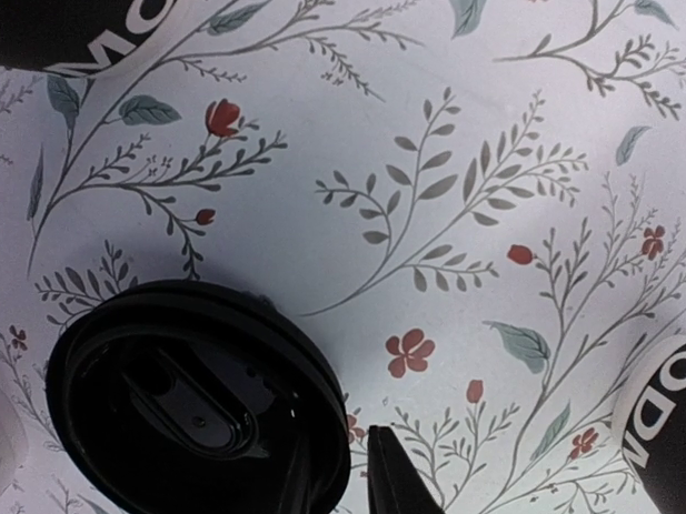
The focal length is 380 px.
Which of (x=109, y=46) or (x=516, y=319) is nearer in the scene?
(x=109, y=46)

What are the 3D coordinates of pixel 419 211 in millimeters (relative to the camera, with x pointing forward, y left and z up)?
(110, -23, 13)

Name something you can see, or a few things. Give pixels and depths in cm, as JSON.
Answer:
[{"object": "black lid", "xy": [198, 401], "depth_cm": 9.7}]

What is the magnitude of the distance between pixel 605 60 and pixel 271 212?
0.424 ft

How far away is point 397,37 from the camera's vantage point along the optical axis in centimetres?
10.1

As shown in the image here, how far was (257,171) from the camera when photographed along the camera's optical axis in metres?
0.108

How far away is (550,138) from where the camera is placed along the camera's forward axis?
4.18 inches

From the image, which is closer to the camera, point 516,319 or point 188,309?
point 188,309

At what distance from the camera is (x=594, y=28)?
0.099 metres

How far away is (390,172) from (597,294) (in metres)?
0.087

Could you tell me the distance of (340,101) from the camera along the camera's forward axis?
0.105m

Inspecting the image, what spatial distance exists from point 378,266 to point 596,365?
0.315 feet

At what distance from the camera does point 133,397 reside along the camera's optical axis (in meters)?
0.101

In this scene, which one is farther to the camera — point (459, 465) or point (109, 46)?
point (459, 465)

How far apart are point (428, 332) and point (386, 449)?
47 mm

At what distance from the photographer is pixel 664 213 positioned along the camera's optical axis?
0.110m

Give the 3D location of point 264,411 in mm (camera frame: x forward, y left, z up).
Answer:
(103, 23, -45)

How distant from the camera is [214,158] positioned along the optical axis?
0.107 m
